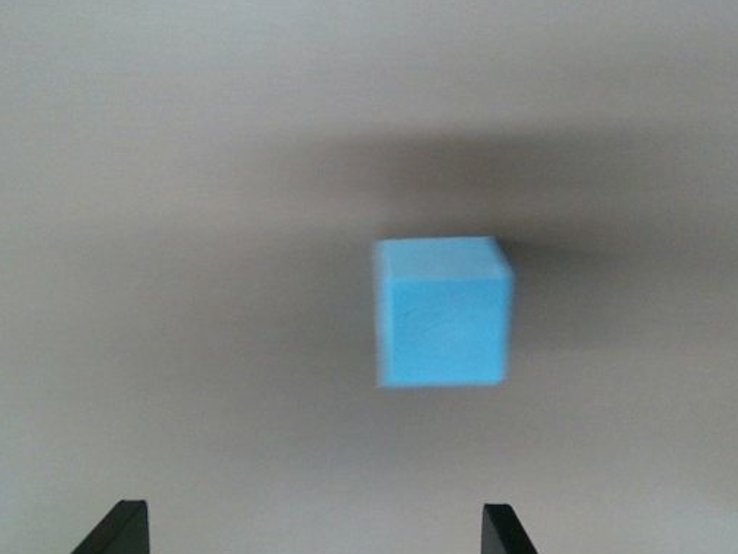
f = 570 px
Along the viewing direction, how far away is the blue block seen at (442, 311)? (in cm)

24.0 centimetres

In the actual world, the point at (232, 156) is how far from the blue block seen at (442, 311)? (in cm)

13.8 centimetres

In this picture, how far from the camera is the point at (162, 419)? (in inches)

14.3 inches

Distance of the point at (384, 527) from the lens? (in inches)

15.8 inches

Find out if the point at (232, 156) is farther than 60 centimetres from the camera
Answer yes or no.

No

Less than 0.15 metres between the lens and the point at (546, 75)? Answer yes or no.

No

